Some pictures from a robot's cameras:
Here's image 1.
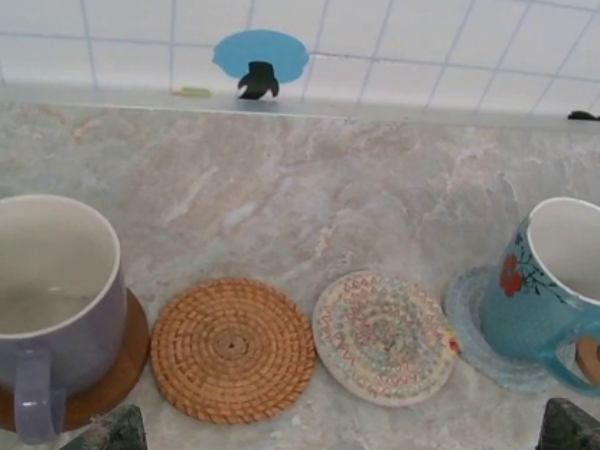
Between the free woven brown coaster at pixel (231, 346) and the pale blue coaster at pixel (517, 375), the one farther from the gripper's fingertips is the pale blue coaster.
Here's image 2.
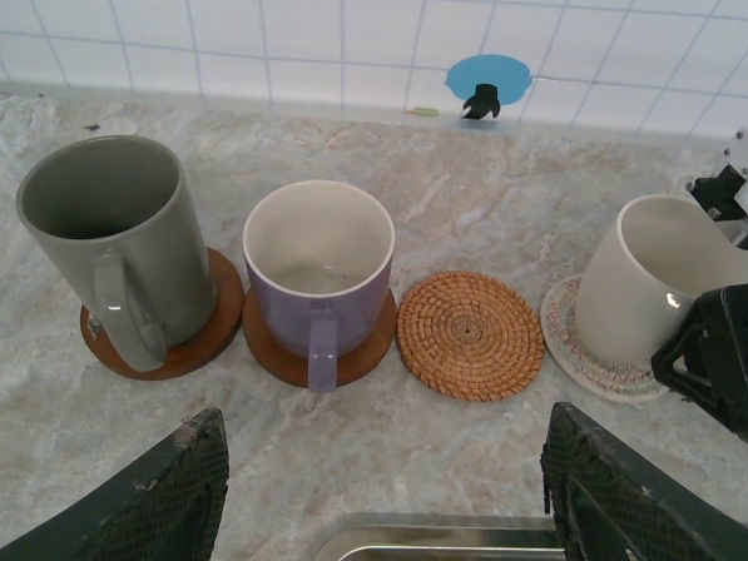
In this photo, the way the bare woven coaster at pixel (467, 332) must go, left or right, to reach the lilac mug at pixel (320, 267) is left.
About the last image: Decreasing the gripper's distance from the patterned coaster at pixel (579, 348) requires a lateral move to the right.
